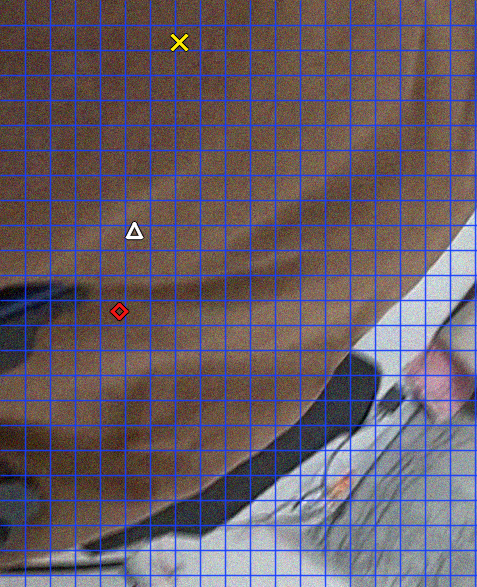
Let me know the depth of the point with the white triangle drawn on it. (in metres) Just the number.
0.087

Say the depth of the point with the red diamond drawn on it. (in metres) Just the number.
0.129

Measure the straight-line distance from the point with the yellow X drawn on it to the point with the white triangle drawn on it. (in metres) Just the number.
0.032

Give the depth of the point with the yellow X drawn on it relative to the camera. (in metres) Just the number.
0.073

